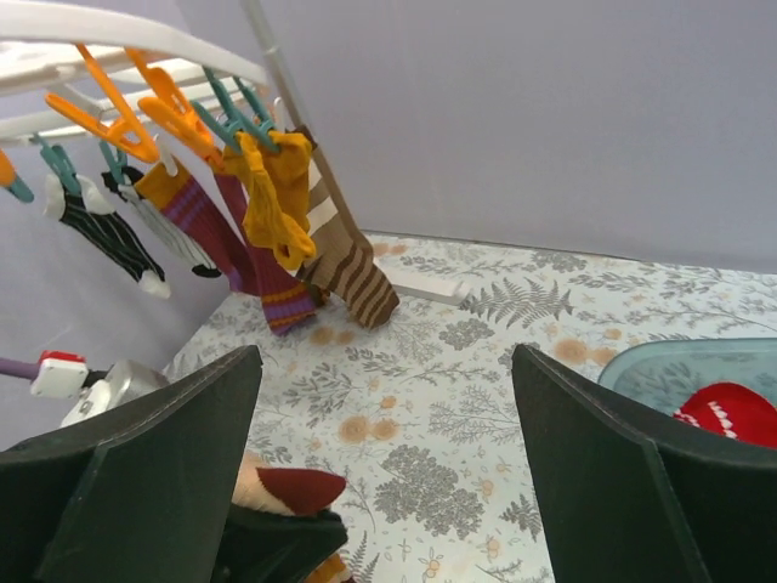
**Still short of the brown striped sock near (344, 270) after the jaws advance 55 centimetres straight ahead? Reply YES or NO.**
NO.

**Is the brown striped sock near (344, 270) leftward or rightward of the gripper?**
left

